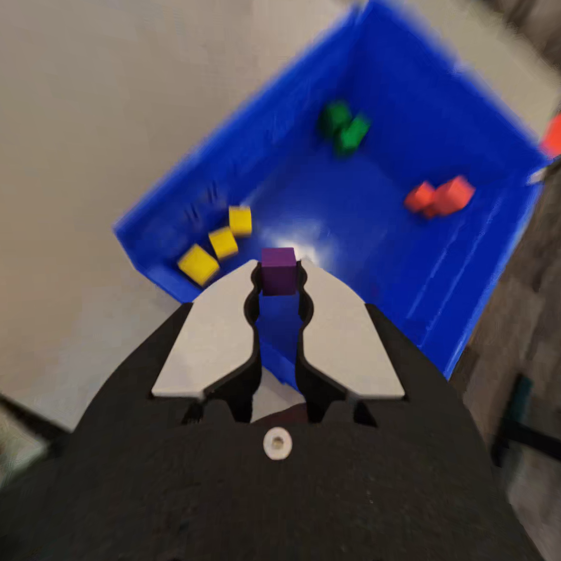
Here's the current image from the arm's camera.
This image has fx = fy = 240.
Input: Tell me if pixel x=142, y=50 is nearer to the camera than 200 mm. Yes or no?
Output: No
Input: How far back from the lens is pixel x=545, y=375?
Output: 1242 mm
Input: Which object lies further away from the lens, pixel x=256, y=219 or pixel x=523, y=481?
Output: Pixel x=523, y=481
